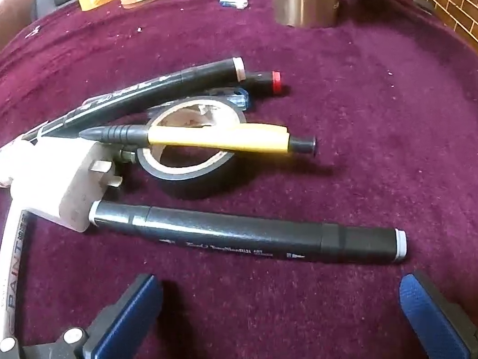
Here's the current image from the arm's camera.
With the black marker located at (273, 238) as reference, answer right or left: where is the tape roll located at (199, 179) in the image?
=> left
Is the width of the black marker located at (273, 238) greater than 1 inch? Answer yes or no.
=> no
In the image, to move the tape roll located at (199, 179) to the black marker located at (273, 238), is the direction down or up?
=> down
